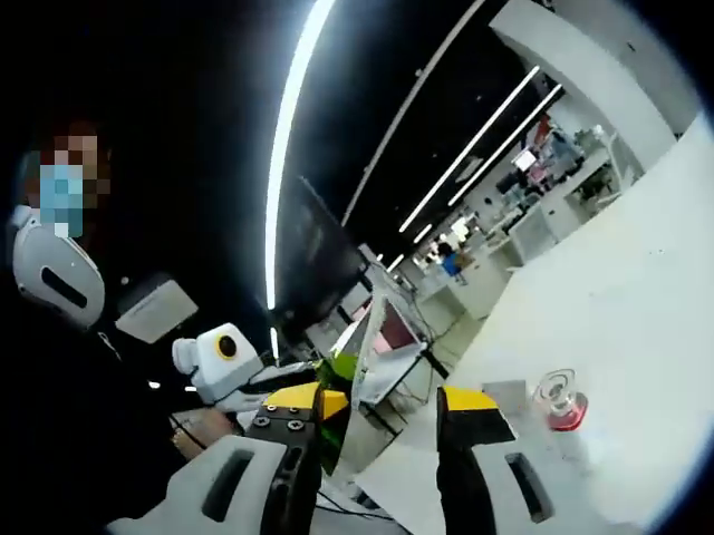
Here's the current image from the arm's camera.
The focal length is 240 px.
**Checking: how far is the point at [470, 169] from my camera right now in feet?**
Approximately 15.8 ft

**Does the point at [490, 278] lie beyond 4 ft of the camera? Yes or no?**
Yes

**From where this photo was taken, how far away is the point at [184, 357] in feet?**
Approximately 0.6 ft

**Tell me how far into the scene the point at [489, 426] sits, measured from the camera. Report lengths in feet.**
Approximately 0.2 ft

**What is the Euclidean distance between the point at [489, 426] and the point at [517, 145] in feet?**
Approximately 19.9 ft

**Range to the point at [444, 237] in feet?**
Approximately 17.3 ft

